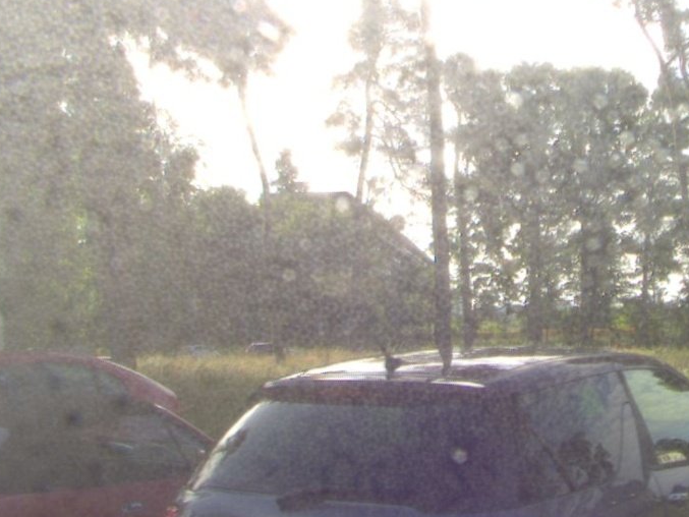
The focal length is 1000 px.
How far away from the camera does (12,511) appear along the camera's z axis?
454 centimetres

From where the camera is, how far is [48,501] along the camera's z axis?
4.66m

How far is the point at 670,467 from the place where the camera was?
3791mm

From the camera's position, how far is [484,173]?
52.4 metres

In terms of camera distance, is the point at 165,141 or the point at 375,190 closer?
the point at 165,141

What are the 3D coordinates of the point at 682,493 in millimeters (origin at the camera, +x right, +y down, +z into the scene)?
(1305, 868, 3704)

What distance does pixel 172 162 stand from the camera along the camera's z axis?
17.3 m

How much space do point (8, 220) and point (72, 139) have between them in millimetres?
1962

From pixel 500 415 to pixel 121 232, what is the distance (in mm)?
15887

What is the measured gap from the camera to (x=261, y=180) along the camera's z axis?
149 ft

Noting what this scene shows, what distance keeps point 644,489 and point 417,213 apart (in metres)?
55.5

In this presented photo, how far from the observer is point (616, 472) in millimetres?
3519

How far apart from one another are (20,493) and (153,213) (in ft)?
41.9

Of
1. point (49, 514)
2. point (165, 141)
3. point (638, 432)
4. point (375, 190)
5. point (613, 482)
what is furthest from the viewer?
point (375, 190)

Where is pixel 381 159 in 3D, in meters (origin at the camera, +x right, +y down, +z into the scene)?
(2.41, -5.87, 63.12)

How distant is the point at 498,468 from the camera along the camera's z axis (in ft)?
10.0

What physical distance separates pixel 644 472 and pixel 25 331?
2831 cm

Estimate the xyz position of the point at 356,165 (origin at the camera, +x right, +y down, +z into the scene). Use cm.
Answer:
(91, -552, 6365)

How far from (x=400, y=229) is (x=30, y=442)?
57.5 m

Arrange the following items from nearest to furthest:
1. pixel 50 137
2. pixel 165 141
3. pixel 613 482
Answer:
pixel 613 482 → pixel 50 137 → pixel 165 141

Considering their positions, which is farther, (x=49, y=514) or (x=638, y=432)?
(x=49, y=514)

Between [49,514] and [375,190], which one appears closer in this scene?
[49,514]

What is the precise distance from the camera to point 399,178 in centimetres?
6004
